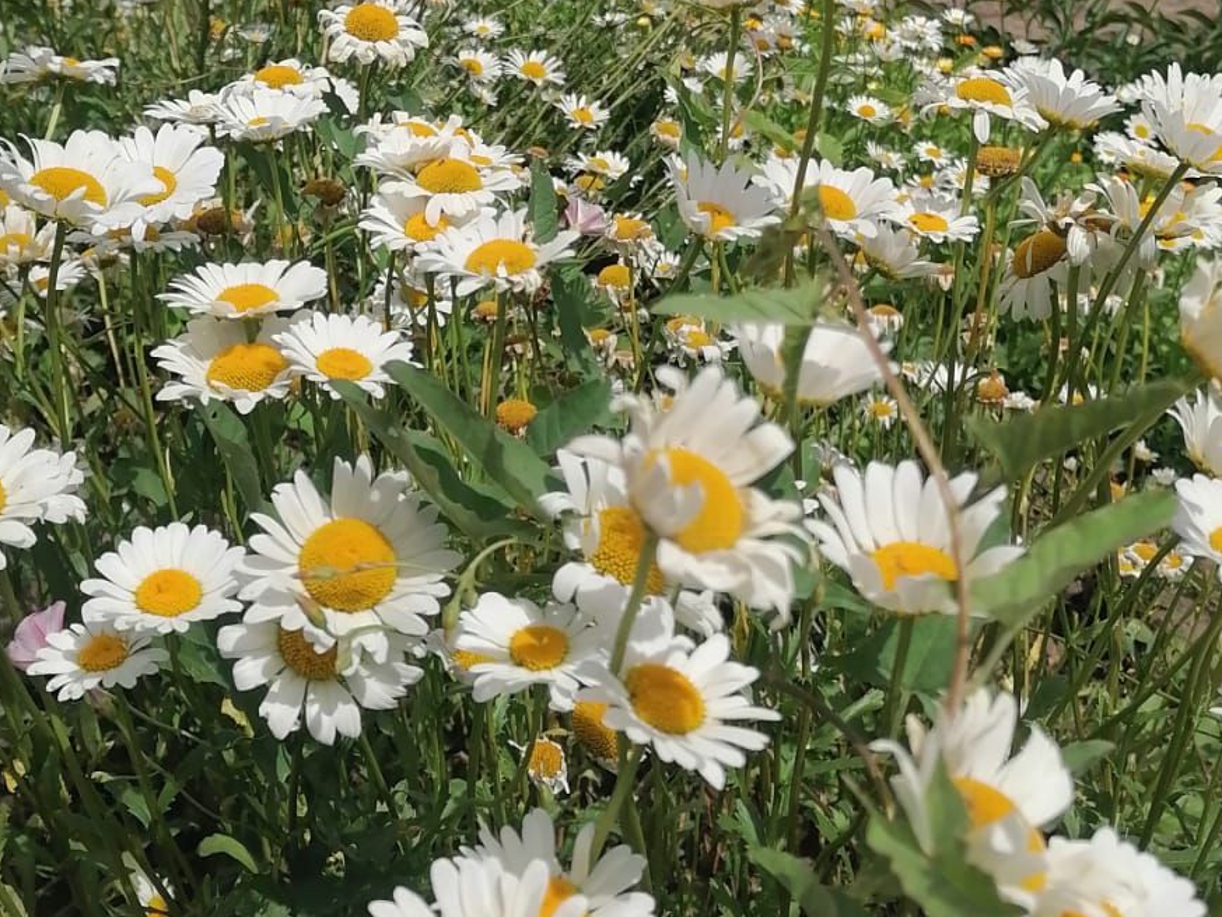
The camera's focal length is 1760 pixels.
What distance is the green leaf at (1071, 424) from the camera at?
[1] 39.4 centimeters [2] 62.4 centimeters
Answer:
2
